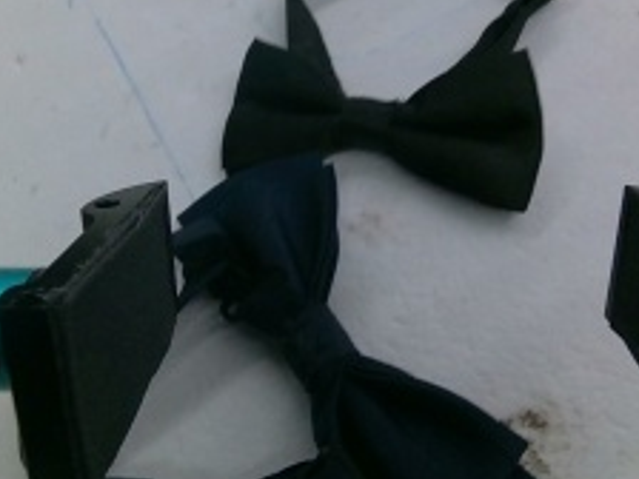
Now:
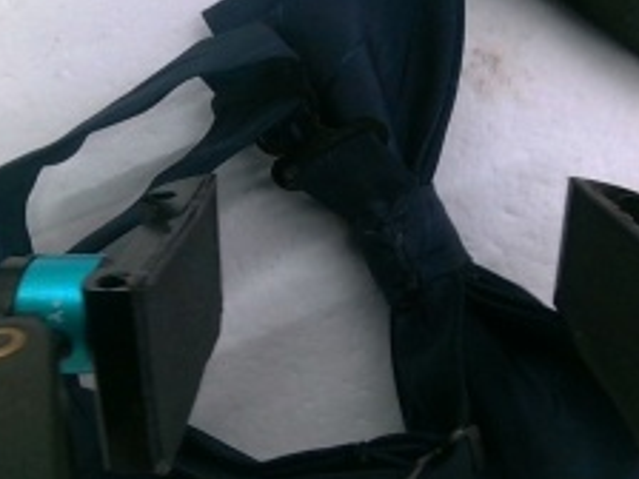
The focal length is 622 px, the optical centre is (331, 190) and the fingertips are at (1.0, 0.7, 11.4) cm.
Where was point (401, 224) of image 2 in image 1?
[302, 331]
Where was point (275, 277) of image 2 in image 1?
[234, 387]
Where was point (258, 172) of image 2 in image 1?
[216, 317]
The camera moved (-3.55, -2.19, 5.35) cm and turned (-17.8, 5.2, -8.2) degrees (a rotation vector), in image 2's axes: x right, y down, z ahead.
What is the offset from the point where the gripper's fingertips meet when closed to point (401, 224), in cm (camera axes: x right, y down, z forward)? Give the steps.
In image 1: (302, 331)
Lens distortion: small
Without the rotation = (302, 331) rotated by (17.8, -5.2, 8.2) degrees = (240, 127)
Shift in x = 240 − 401 = -161 px
Pixels from centre = 240 − 331 = -91 px
Depth = (focal length × move right − pixels from centre × move ahead) / shift = (622 × (-3.55) − (-91) × 5.35) / (-161) = (-2208.1 − (-486.85)) / (-161) = -1721.25 / (-161) = 10.7 cm
Right of the camera = (x − centre x) × depth / focal length = (401 − 331) × 10.7 / 622 = 1.2 cm
Down from the camera = (y − centre y) × depth / focal length = (224 − 190) × 10.7 / 622 = 0.6 cm
Offset = (right, down, depth) − fingertips = (1.2, 0.6, 10.7) − (1.0, 0.7, 11.4) = (0.2, -0.1, -0.7) cm
Would the fingertips close on that exact spot? yes
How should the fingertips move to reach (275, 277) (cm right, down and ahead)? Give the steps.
In image 1: (234, 387)
Lens distortion: small
Without the rotation = (234, 387) rotated by (17.8, -5.2, 8.2) degrees = (168, 171)
Shift in x = 168 − 275 = -107 px
Pixels from centre = 168 − 331 = -163 px
Depth = (focal length × move right − pixels from centre × move ahead) / shift = (622 × (-3.55) − (-163) × 5.35) / (-107) = (-2208.1 − (-872.05)) / (-107) = -1336.05 / (-107) = 12.5 cm
Right of the camera = (x − centre x) × depth / focal length = (275 − 331) × 12.5 / 622 = -1.1 cm
Down from the camera = (y − centre y) × depth / focal length = (277 − 190) × 12.5 / 622 = 1.7 cm
Offset = (right, down, depth) − fingertips = (-1.1, 1.7, 12.5) − (1.0, 0.7, 11.4) = (-2.1, 1.0, 1.1) cm
Would the fingertips close on that exact spot? maybe
